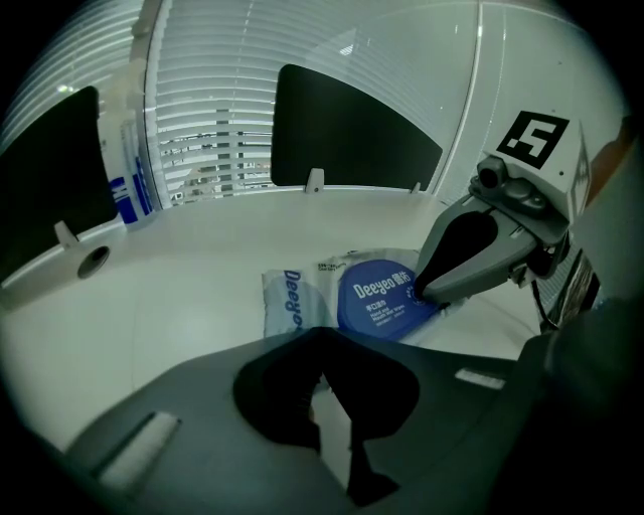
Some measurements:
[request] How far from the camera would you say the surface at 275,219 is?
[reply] 22.3 centimetres
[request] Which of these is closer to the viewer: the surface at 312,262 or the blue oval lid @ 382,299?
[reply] the blue oval lid @ 382,299
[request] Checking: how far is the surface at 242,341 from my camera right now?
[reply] 9.1 centimetres
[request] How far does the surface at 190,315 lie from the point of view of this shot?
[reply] 9.4 centimetres
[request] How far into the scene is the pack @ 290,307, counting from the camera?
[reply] 11.7 centimetres
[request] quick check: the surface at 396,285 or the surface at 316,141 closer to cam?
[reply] the surface at 396,285
